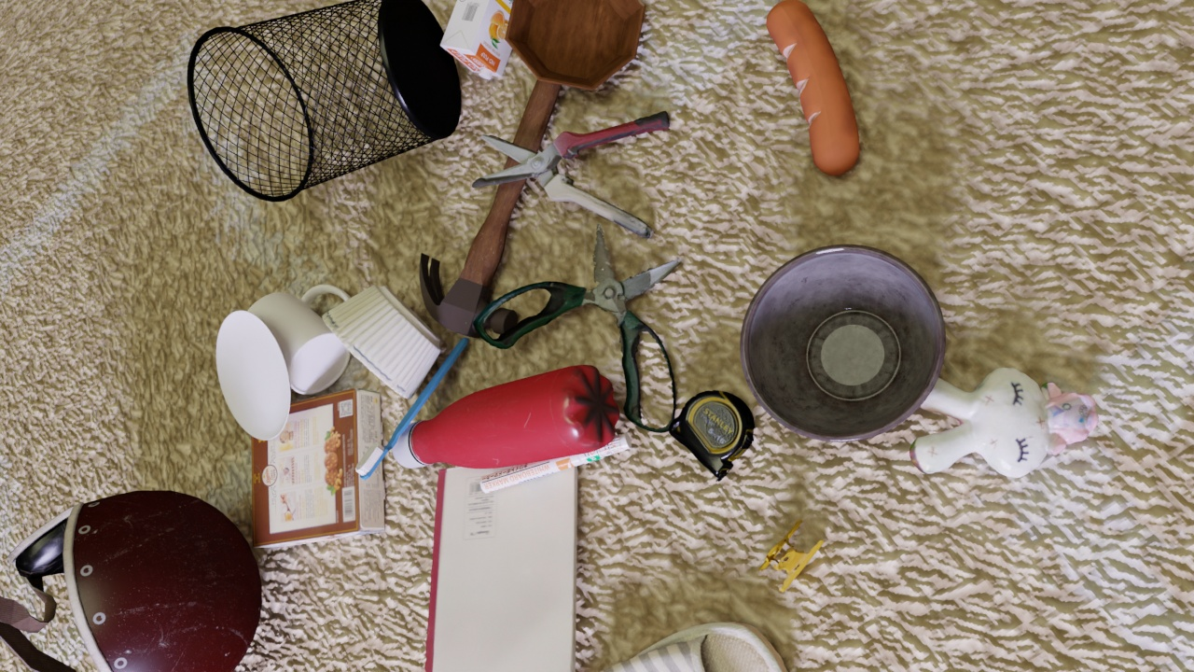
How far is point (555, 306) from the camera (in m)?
0.756
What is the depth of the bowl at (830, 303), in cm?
64.6
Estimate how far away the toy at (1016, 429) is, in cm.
60.5
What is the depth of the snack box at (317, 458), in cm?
87.6
